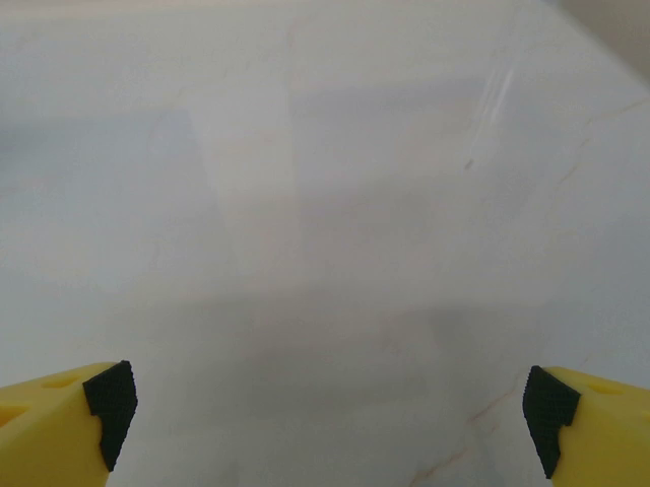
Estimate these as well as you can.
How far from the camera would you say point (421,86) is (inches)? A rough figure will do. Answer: 11
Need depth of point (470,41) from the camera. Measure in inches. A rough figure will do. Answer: 13
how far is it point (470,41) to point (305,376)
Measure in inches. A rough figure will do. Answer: 12
